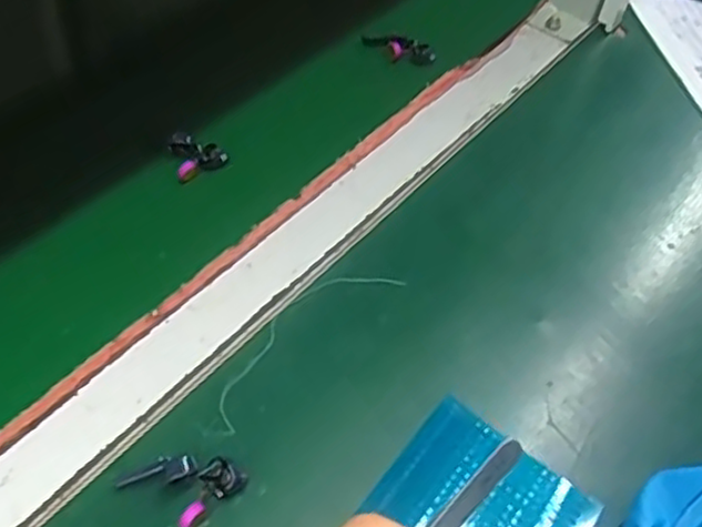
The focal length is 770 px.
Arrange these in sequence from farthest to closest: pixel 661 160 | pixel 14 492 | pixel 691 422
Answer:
pixel 661 160 → pixel 691 422 → pixel 14 492

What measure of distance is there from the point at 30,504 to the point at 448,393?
0.631 feet

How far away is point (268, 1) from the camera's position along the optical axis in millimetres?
1189

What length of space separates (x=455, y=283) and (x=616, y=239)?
10.7 cm

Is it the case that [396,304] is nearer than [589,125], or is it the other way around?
[396,304]

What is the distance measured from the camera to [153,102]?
4.540 feet

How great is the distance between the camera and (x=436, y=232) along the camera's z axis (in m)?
0.442

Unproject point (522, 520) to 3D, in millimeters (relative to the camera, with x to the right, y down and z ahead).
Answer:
(75, 112, 339)

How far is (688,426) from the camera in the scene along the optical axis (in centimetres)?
38.0

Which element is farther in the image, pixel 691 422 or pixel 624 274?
pixel 624 274

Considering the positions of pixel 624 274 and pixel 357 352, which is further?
pixel 624 274

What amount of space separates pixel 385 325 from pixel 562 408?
0.096 meters

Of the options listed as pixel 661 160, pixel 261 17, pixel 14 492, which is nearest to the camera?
pixel 14 492

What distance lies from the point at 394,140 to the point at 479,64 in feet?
0.368

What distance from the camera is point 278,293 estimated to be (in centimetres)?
40.5

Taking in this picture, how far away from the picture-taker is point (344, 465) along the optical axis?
345mm

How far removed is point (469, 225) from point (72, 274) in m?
0.268

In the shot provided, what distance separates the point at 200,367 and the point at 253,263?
0.069 m

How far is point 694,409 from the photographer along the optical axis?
390mm

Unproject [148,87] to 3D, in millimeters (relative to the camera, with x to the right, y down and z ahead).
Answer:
(-365, -317, 1378)

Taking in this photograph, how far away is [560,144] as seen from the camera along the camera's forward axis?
1.676ft

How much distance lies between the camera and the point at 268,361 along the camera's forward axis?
37.6cm

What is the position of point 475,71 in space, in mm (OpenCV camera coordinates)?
(88, -136, 549)
